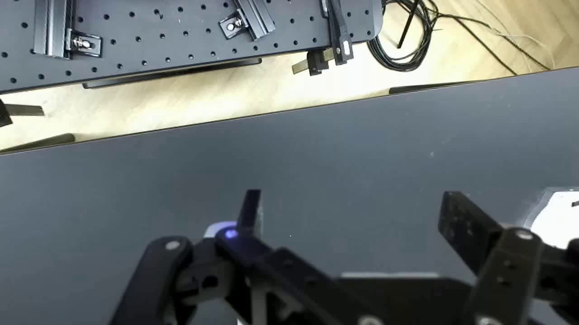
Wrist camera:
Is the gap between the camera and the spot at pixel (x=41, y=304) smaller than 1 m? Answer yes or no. yes
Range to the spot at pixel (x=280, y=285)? 8.5 cm
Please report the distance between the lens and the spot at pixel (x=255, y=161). 53.0 cm
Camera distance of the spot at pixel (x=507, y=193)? 65.1 cm
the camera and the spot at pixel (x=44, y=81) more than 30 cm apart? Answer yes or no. yes
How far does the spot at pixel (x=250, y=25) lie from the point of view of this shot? 41.0 cm
